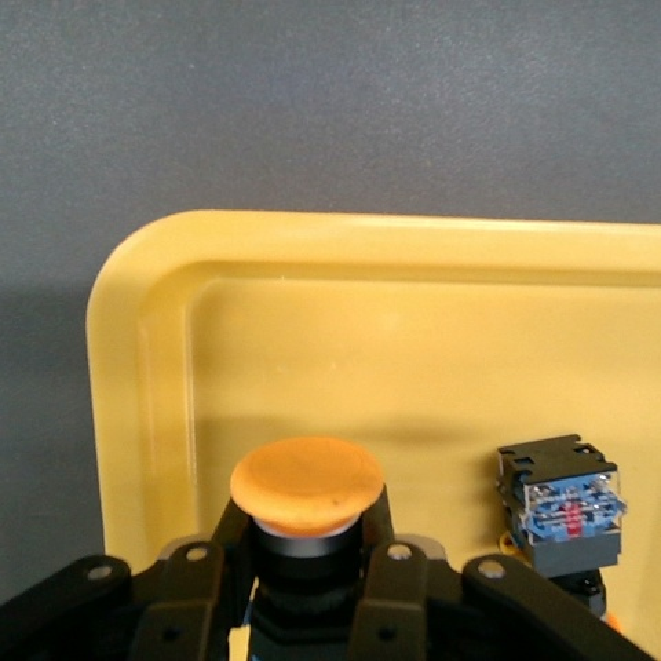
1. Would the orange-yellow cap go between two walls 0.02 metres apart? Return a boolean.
False
